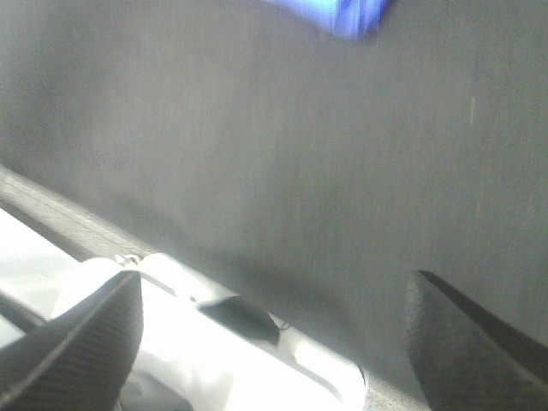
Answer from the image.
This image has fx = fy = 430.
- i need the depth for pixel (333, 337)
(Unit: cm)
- 36.9 centimetres
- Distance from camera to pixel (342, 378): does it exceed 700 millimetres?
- nope
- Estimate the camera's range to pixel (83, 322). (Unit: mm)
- 87 millimetres
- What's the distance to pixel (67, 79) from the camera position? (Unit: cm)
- 49.5 centimetres
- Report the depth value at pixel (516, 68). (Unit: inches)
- 13.9 inches
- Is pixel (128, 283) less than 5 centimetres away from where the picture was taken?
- nope
